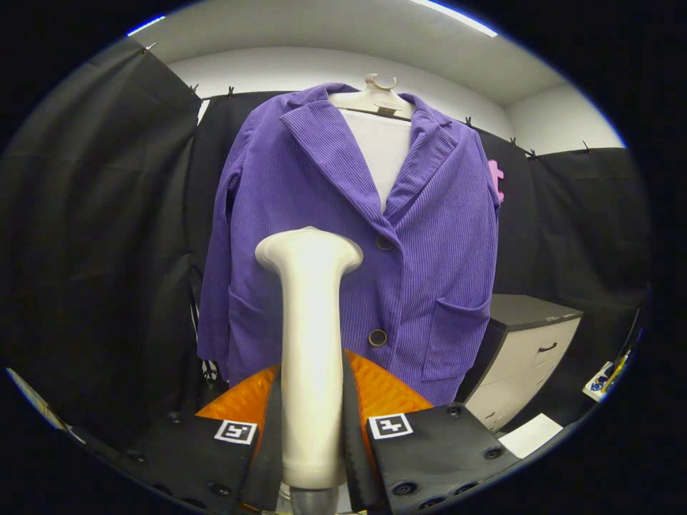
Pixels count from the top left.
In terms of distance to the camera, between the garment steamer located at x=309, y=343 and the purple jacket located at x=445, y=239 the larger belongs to the purple jacket.
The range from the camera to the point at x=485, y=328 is 0.288 meters.
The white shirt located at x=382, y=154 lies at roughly 0.291 meters from the camera.
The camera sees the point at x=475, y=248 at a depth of 0.301 meters.
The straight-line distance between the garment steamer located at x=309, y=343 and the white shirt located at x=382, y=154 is 0.289 meters.
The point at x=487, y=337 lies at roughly 0.352 meters from the camera.
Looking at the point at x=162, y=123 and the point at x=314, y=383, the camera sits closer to the point at x=314, y=383.
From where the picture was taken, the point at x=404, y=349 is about 0.262 meters away.
